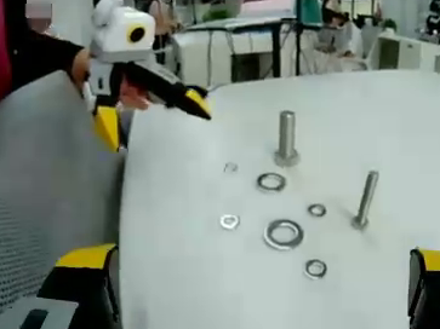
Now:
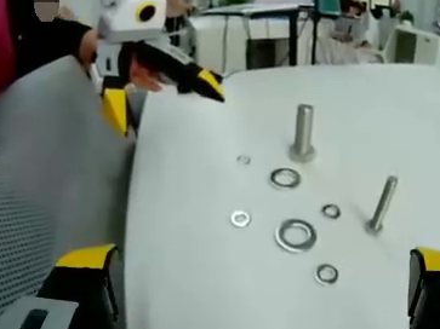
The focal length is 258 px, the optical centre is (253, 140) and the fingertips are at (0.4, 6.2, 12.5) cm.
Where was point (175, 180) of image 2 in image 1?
[165, 190]
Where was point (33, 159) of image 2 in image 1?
[29, 168]
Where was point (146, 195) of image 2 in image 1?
[137, 204]
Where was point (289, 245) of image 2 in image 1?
[277, 243]
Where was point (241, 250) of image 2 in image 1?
[232, 251]
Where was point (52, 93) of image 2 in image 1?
[46, 106]
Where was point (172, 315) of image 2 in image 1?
[167, 314]
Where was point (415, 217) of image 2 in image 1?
[402, 211]
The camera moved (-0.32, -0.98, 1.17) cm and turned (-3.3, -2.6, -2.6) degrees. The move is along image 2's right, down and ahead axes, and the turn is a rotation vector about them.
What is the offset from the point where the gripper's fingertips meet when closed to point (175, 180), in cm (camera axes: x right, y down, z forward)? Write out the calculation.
Same point in image 1: (165, 190)
Lens distortion: small
Corrected for the turn = (165, 190) rotated by (3.3, 2.6, 2.6) degrees = (177, 170)
Disparity in y = 170 - 180 = -10 px
Pixels from centre = 170 - 140 = 30 px
Depth = (focal length · move down - pixels from centre · move ahead) / disparity = (258 · (-0.98) - 30 · 1.17) / (-10) = (-252.84 - 35.1) / (-10) = -287.94 / (-10) = 28.8 cm
Right of the camera ≈ -9.1 cm
Down from the camera ≈ 4.8 cm
From the fingertips = (right, down, depth) - fingertips = (-9.1, 4.8, 28.8) - (0.4, 6.2, 12.5) = (-9.5, -1.4, 16.3) cm
Between the fingers? no
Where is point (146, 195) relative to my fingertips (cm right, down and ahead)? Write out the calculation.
Same point in image 1: (137, 204)
Lens distortion: too large to triangulate
Depth by eye ≈ 25.9 cm
Right of the camera ≈ -11.7 cm
Down from the camera ≈ 6.0 cm
From the fingertips = (right, down, depth) - fingertips = (-11.7, 6.0, 25.9) - (0.4, 6.2, 12.5) = (-12.1, -0.2, 13.4) cm
Between the fingers? no
